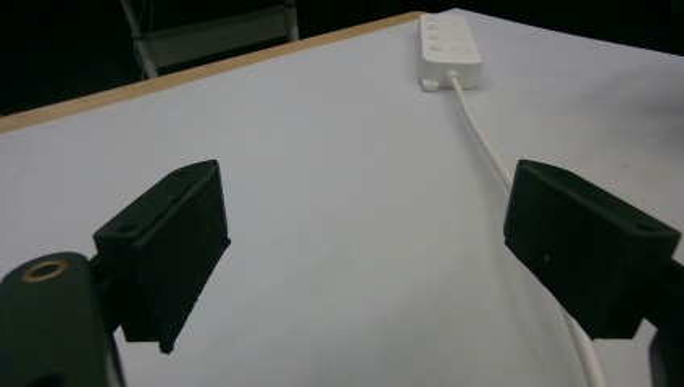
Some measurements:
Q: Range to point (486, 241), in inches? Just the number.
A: 9.3
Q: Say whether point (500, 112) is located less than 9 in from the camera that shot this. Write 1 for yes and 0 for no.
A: 0
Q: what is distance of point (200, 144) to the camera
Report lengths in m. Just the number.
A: 0.338
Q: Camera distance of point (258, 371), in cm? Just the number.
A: 17.6
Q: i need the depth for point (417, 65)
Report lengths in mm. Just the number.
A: 461
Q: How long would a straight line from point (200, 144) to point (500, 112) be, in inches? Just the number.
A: 12.2
